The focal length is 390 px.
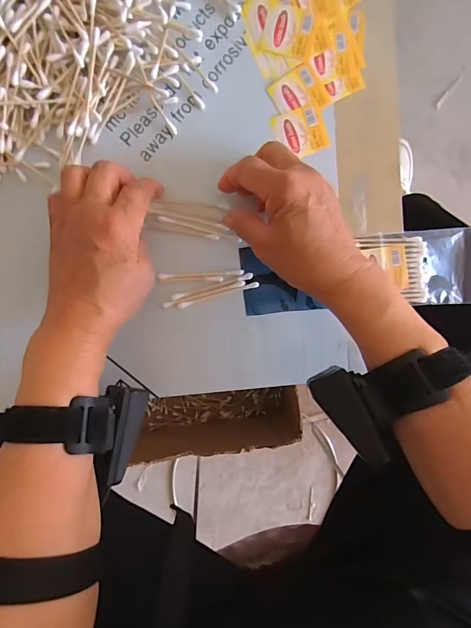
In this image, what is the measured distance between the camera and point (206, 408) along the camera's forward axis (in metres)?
0.788

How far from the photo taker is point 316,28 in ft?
1.072

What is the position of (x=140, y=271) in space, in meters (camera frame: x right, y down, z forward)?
(-0.067, -0.030, 0.274)

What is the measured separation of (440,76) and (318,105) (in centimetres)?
66.2

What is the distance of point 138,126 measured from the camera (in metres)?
0.326

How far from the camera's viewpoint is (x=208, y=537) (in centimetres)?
80.5

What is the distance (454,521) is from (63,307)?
289mm

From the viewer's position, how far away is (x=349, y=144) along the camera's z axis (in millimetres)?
338

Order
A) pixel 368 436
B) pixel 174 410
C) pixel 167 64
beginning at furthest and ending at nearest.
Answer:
pixel 174 410
pixel 167 64
pixel 368 436

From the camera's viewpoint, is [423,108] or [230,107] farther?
[423,108]

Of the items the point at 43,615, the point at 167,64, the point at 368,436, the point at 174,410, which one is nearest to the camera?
the point at 43,615

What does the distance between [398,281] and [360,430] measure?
144 millimetres

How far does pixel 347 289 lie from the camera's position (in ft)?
0.859

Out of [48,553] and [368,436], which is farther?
[368,436]

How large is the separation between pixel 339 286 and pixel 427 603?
0.241m

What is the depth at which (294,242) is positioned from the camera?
0.875ft

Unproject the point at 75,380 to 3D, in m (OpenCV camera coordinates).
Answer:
(-0.101, 0.042, 0.247)

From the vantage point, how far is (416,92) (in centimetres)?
81.0

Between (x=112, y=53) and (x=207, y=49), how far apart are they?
0.256 feet

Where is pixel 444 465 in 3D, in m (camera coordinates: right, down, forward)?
(0.129, 0.093, 0.241)

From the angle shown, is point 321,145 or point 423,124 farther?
point 423,124

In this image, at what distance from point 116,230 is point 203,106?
0.147 metres

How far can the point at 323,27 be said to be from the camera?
0.328 m
